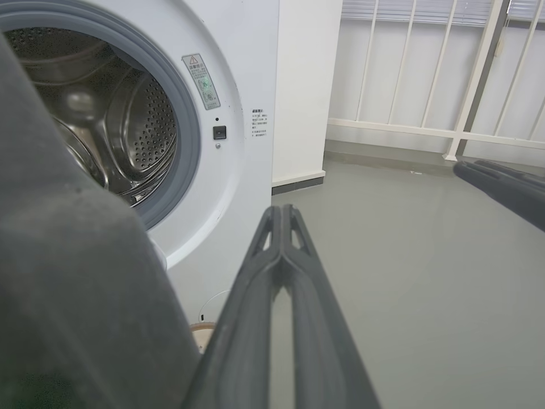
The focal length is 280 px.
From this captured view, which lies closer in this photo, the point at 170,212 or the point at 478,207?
the point at 170,212

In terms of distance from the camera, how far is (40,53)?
0.581m

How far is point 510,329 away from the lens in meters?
0.688

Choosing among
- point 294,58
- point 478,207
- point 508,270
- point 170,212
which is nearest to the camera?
point 170,212

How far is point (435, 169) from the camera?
171.2 centimetres

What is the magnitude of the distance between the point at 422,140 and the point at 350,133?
1.695ft

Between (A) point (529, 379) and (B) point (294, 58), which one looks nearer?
(A) point (529, 379)

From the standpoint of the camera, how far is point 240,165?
1.637 ft

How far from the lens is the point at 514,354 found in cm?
62.8

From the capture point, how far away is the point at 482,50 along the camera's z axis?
1.550m

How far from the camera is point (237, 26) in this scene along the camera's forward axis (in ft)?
1.286

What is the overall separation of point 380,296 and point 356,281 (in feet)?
0.267

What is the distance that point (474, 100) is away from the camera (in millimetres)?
1722

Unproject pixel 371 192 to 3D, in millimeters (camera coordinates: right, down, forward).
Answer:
(502, -61, 1394)

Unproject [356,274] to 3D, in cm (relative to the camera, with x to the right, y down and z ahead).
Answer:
(26.4, 22.0, 87.6)

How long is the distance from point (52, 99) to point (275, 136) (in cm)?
75.1

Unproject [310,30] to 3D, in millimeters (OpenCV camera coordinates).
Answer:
(147, -685, 1068)

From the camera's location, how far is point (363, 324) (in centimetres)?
71.2

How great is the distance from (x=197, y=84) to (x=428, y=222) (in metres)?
1.101

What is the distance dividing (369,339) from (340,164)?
1.231m

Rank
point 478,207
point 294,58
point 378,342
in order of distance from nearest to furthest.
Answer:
point 378,342, point 294,58, point 478,207

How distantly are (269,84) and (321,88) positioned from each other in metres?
0.860

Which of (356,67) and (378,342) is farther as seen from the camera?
(356,67)
